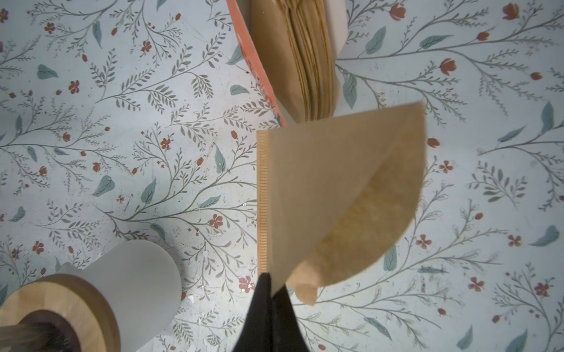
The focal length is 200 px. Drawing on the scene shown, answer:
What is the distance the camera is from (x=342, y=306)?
0.215m

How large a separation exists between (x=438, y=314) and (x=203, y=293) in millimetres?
256

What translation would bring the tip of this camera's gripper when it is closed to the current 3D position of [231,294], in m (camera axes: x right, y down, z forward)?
(-0.047, 0.084, 0.135)

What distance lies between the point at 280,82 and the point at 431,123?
0.169 metres

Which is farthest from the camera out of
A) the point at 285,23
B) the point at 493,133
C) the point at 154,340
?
the point at 154,340

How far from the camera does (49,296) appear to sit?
0.144 metres

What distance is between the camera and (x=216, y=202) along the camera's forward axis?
0.232m

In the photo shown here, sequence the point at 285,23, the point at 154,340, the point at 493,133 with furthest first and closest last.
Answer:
the point at 154,340 → the point at 493,133 → the point at 285,23

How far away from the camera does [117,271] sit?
0.582ft

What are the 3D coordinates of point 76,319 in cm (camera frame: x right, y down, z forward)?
(-14.0, 10.0, 14.1)

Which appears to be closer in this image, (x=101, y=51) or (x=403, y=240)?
(x=403, y=240)

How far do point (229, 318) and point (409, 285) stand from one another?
7.96 inches

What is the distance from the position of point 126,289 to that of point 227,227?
0.101m

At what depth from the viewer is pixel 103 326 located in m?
0.141

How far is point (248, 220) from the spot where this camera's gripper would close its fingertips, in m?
0.136

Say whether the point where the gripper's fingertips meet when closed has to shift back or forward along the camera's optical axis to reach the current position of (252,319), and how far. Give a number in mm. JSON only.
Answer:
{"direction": "back", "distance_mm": 29}

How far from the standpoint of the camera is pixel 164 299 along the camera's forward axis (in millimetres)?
204

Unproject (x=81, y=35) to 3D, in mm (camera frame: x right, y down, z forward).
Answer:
(-244, -163, 251)

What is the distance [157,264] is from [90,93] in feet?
0.716

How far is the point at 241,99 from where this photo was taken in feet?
0.748

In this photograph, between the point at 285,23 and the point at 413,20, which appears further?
the point at 413,20

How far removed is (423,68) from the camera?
8.11 inches

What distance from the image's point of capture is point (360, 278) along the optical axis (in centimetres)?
21.3

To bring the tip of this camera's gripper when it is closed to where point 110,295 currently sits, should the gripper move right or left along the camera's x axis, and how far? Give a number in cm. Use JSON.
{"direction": "left", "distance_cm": 12.8}

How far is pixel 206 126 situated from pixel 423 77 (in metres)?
0.241

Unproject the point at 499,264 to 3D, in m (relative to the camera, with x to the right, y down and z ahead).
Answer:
(0.228, 0.087, 0.198)

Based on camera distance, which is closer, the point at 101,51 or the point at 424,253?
the point at 424,253
